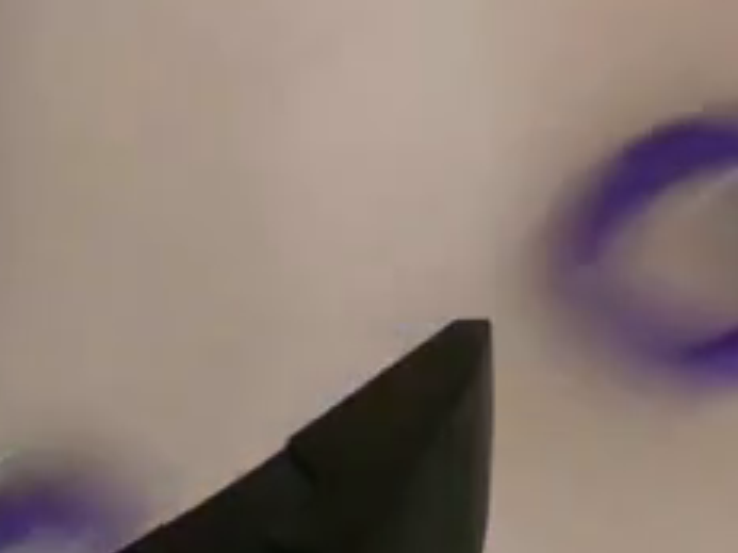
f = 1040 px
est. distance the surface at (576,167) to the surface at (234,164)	61 millimetres.
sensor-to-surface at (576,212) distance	175 millimetres.
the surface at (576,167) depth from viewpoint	174 millimetres.
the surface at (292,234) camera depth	188 millimetres.
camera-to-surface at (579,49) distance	173 millimetres.
